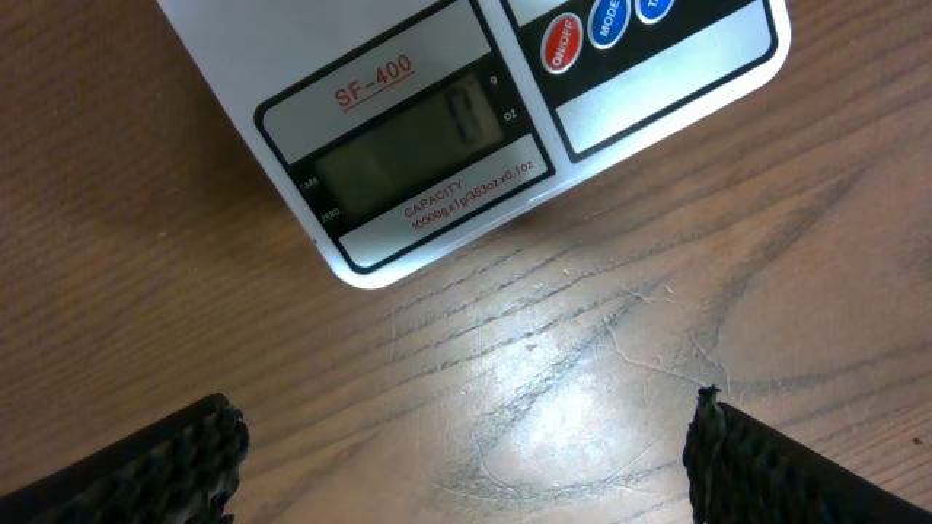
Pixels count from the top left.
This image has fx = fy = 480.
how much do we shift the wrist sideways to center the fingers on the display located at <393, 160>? 2.1 cm to the left
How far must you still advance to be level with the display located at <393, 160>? 6.4 cm
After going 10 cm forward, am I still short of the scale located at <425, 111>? no
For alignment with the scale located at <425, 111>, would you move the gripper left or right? left
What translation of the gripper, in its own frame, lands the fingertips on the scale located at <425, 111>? 1.1 cm to the left, 5.2 cm up, 6.6 cm forward
